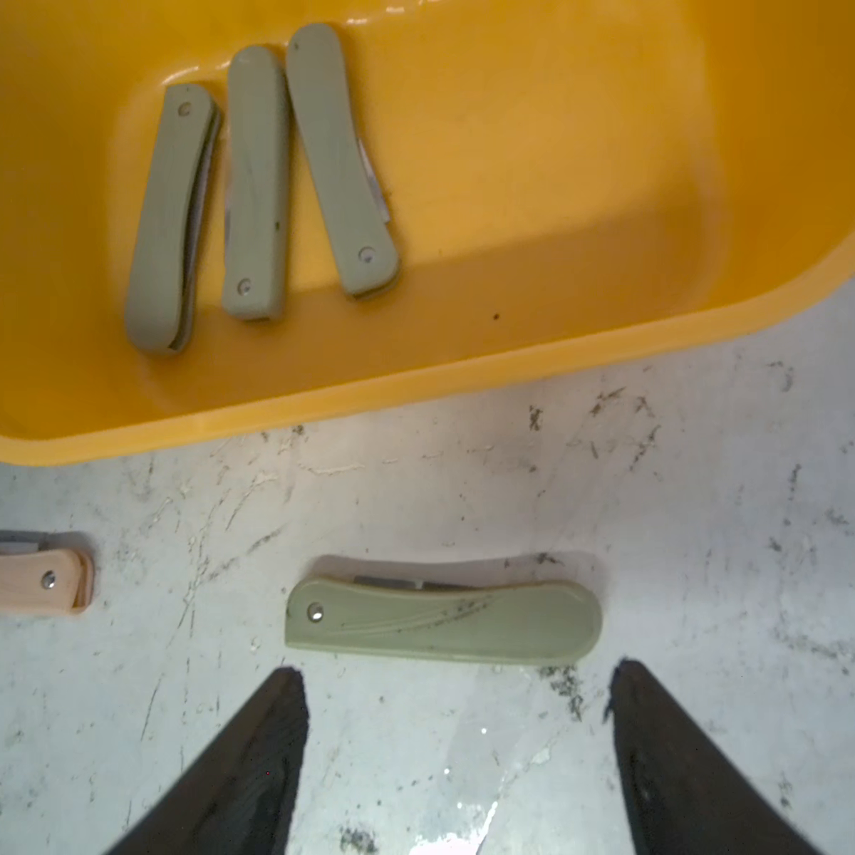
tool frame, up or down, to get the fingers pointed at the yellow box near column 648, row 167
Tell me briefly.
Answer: Go up.
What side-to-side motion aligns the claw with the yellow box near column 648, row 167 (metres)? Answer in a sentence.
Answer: Compared with the fingertips, the yellow box near column 648, row 167 sits off to the side by 0.066 metres to the right.
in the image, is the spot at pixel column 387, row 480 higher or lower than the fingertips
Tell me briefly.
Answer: The spot at pixel column 387, row 480 is higher in the image.
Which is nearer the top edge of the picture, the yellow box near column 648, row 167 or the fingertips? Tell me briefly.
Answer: The yellow box near column 648, row 167 is nearer the top of the picture than the fingertips.
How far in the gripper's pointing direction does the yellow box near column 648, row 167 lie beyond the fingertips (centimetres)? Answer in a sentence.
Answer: Ignoring sideways offset, the yellow box near column 648, row 167 is ahead of the fingertips along the approach axis by 12.3 centimetres.
